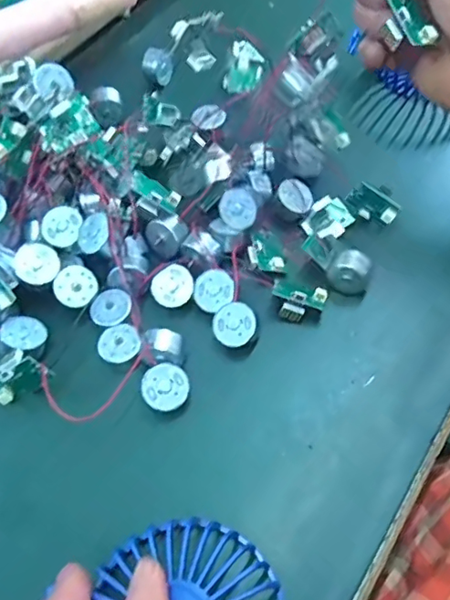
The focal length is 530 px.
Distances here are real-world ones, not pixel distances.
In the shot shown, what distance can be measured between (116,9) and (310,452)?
334 mm

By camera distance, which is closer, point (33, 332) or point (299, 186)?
point (33, 332)

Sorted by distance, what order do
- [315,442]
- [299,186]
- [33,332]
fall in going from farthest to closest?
[299,186], [33,332], [315,442]

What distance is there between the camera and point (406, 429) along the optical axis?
0.260 meters

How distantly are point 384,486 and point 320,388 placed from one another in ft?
0.195

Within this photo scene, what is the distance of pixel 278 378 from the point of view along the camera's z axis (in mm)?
290

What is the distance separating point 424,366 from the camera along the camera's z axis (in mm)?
283

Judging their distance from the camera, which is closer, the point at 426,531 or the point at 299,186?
the point at 426,531

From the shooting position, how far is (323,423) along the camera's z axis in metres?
0.271

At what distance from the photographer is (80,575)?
217 mm

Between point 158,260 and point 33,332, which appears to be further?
point 158,260

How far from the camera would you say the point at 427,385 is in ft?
0.900

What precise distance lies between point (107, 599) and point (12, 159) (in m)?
0.245

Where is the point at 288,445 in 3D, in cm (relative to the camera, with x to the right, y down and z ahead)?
(3.4, 7.6, 27.0)

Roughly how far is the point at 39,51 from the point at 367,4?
0.741 ft

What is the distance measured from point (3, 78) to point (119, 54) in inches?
4.83

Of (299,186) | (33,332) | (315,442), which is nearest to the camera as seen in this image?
(315,442)

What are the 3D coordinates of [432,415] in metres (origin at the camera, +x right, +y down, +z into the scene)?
(0.106, 0.059, 0.263)

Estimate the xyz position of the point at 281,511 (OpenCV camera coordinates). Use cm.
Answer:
(2.8, 10.5, 25.6)

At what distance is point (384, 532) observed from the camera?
0.242 meters

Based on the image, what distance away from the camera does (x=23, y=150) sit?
32.7cm

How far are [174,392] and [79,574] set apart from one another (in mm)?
94

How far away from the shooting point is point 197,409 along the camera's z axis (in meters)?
0.290
